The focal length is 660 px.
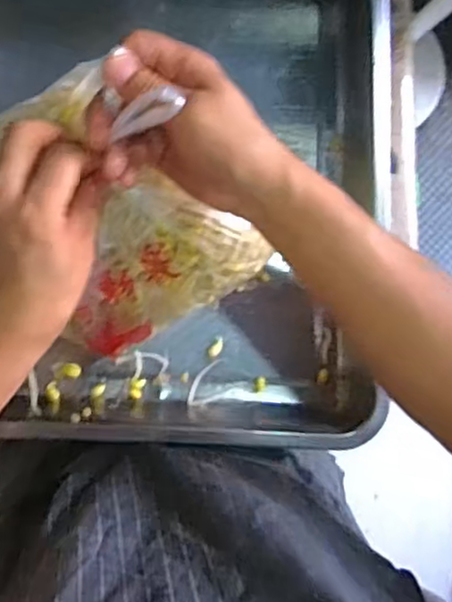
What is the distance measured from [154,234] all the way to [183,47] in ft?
0.400

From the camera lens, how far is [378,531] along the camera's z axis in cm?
160.2

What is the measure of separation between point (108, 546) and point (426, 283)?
0.236 metres

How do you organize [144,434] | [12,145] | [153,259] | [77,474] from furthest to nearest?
[144,434]
[77,474]
[153,259]
[12,145]

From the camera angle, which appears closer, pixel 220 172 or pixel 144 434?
pixel 220 172

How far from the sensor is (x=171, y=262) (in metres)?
0.437

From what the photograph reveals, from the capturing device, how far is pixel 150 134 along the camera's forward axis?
391 mm

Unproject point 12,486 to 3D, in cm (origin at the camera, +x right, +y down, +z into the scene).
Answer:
(-17.7, 14.9, 55.8)

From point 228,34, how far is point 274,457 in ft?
1.164

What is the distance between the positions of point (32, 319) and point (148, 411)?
20.8cm

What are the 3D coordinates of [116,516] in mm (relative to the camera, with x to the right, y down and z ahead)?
(-69, 129, 427)

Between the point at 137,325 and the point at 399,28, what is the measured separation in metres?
0.493

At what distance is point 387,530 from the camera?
5.234ft

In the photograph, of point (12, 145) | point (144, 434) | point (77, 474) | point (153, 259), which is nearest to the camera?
point (12, 145)

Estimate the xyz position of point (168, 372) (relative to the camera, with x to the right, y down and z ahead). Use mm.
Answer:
(-49, 55, 554)

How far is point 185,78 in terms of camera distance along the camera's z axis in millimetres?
357

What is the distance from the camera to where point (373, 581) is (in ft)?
1.257

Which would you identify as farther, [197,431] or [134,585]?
[197,431]

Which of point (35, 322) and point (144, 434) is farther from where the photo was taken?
point (144, 434)

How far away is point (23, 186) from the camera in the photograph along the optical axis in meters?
0.347

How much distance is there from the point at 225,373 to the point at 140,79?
0.277 m

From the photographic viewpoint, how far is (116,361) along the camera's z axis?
547 mm

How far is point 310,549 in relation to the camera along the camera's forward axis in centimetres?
37.6
